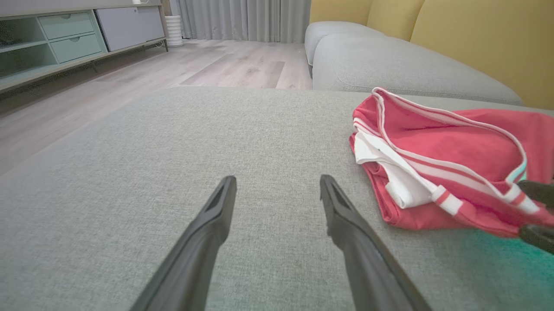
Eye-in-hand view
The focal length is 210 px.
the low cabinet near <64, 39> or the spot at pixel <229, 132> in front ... spot at pixel <229, 132>
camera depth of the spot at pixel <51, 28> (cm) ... 126.5
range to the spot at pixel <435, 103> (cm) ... 34.6
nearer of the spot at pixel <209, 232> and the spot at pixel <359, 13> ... spot at pixel <209, 232>
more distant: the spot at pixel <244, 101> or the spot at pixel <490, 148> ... spot at pixel <244, 101>
